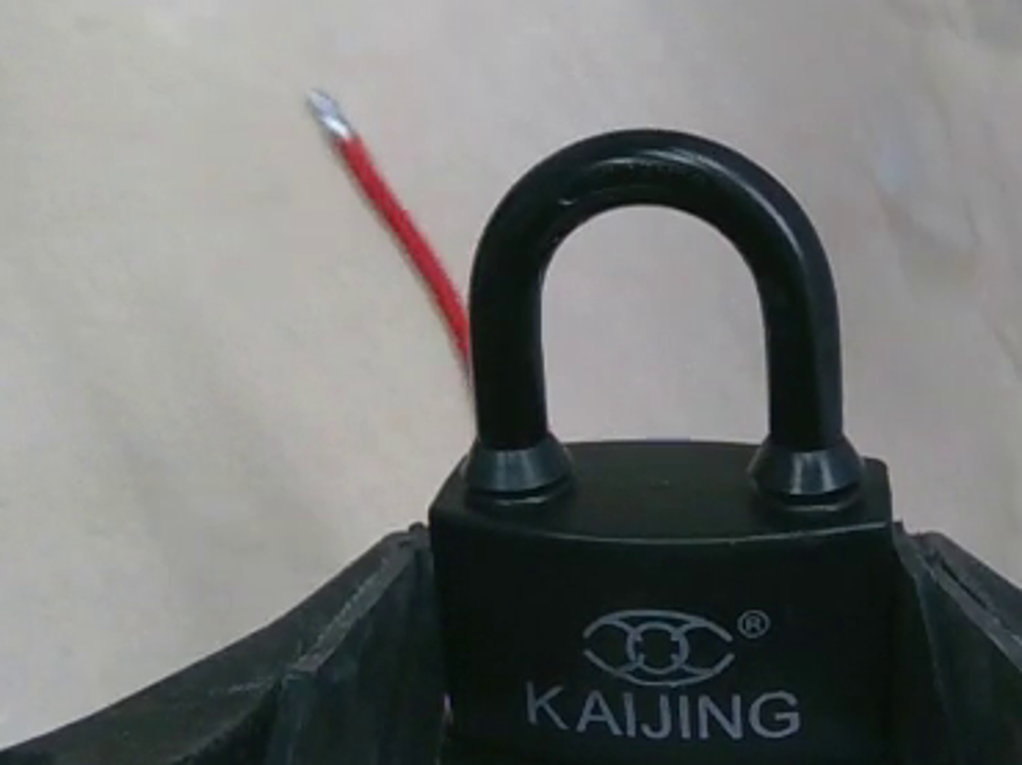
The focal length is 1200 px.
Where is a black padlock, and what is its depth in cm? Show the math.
Position in the image: (664, 573)
Edge pixels: (431, 527), (892, 506)
Apparent span = sqrt((892 - 431)^2 + (527 - 506)^2) = 461 px
Physical span ≈ 5.0 cm
Depth = focal length * physical span / apparent span = 1200 * 5.0 / 461 = 13.0 cm
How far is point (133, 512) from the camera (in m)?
0.279
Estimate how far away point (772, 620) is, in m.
0.125
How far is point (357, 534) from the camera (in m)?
0.288
